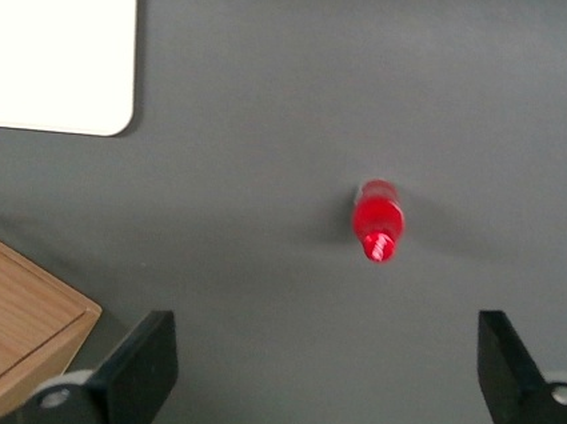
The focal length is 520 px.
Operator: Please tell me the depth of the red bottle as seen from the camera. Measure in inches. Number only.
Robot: 18.8
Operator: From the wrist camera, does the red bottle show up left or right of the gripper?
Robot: right
